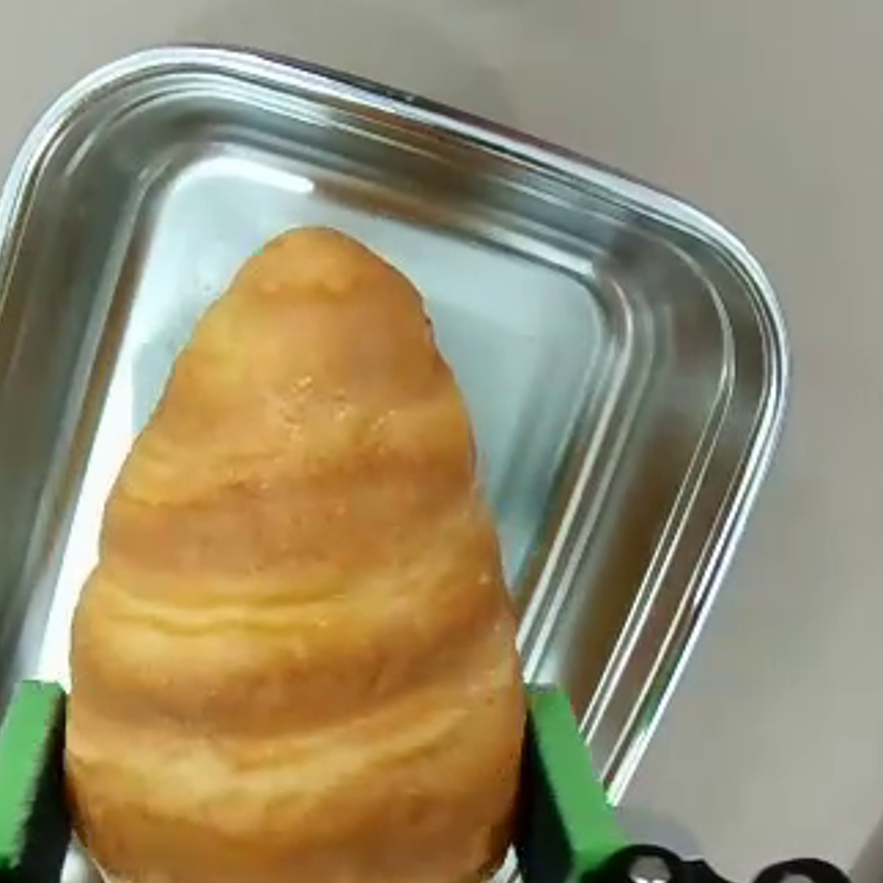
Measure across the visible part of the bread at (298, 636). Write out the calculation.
Real span ≈ 5.5 cm
Opposite edges: (75, 636), (511, 636)
Span in pixels = 511 - 75 = 436 px
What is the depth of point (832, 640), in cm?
21.6
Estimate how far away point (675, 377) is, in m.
0.17
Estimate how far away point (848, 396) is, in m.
0.20
